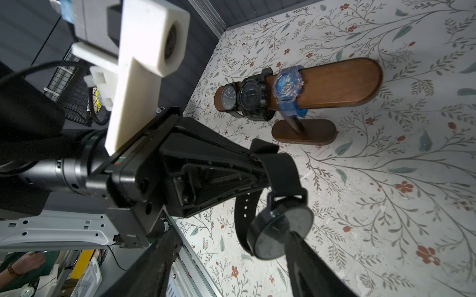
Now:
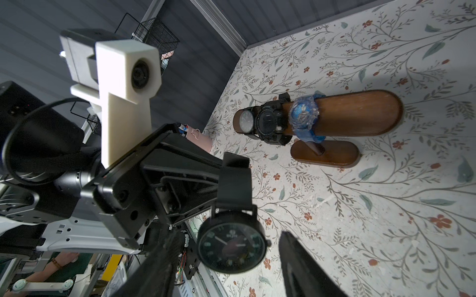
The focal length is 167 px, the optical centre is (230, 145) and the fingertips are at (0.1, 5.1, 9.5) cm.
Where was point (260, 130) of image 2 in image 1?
[243, 105]
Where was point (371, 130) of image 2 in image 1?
[353, 99]
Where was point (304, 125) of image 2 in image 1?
[288, 96]
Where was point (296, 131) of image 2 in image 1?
[280, 103]
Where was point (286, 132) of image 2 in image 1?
[269, 106]
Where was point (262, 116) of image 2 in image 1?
[245, 91]
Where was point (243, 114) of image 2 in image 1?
[225, 90]
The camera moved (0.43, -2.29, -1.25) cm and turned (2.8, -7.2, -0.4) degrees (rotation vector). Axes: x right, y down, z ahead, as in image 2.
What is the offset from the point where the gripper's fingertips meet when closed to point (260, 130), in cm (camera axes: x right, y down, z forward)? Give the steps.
Match in image 1: (243, 105)
Lens distortion: small, but non-square pixels can throw off triangulation
Depth by eye ≈ 27.4 cm
Right of the camera = (x - centre x) * depth / focal length = (260 - 230) * 27.4 / 167 = 4.9 cm
Down from the camera = (y - centre y) * depth / focal length = (130 - 145) * 27.4 / 167 = -2.5 cm
From the fingertips = (right, down, depth) - fingertips = (4.9, -2.5, 27.4) - (0.1, 5.1, 9.5) = (4.8, -7.6, 17.9) cm
Between the fingers? no
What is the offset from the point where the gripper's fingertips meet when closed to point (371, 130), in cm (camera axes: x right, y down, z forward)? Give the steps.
Match in image 1: (353, 99)
Lens distortion: small, but non-square pixels can throw off triangulation
Depth by eye ≈ 17.6 cm
Right of the camera = (x - centre x) * depth / focal length = (371 - 230) * 17.6 / 167 = 14.9 cm
Down from the camera = (y - centre y) * depth / focal length = (130 - 145) * 17.6 / 167 = -1.6 cm
From the fingertips = (right, down, depth) - fingertips = (14.9, -1.6, 17.6) - (0.1, 5.1, 9.5) = (14.8, -6.7, 8.1) cm
Between the fingers? no
